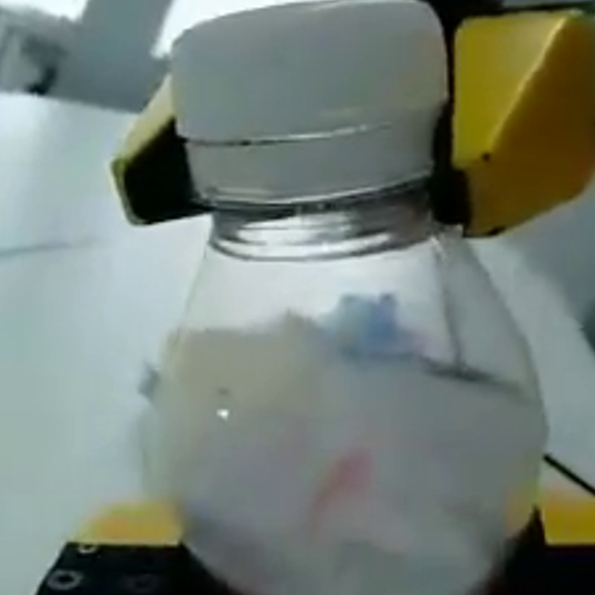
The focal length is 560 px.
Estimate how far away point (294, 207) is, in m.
0.069
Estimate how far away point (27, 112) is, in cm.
83.4
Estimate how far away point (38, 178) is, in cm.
55.0
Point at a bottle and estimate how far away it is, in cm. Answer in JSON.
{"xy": [347, 413], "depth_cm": 6.9}
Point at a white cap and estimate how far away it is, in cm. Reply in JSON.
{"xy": [305, 101], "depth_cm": 6.4}
